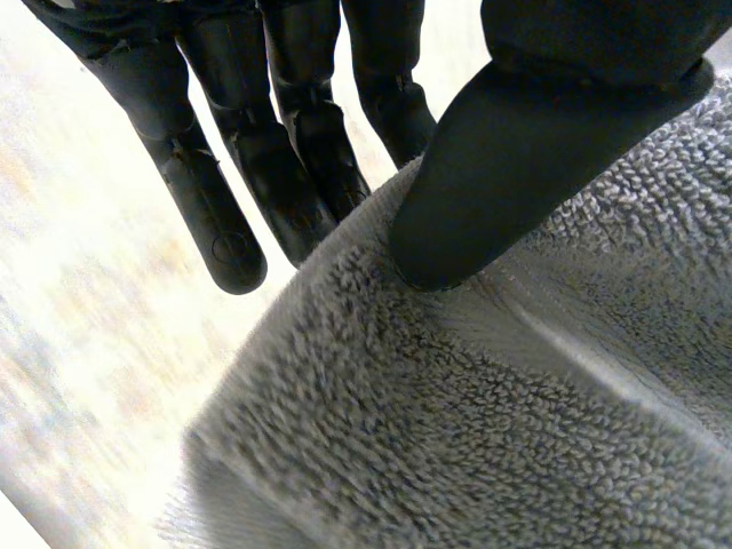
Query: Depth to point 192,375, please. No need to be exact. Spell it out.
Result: Twenty-four inches.
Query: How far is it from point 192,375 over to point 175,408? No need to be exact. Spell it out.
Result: Two inches.
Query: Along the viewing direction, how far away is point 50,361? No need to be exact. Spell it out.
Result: Twenty-two inches.
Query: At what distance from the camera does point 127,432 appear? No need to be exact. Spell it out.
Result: Twenty-three inches.
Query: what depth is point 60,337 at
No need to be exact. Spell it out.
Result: Twenty-two inches.
